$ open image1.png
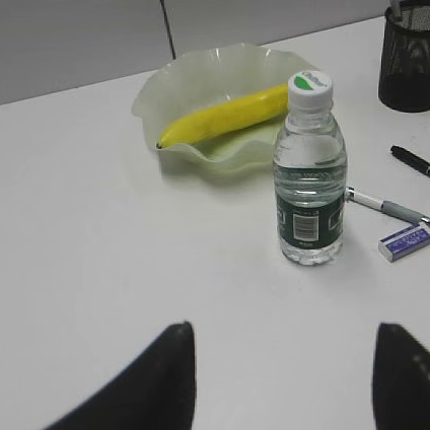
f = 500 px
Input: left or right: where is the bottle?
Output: right
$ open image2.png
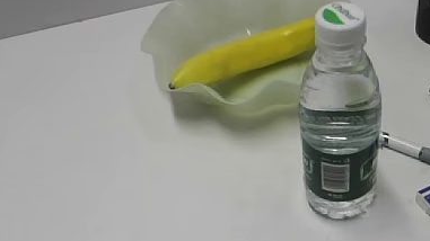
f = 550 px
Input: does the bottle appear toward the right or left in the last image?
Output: right
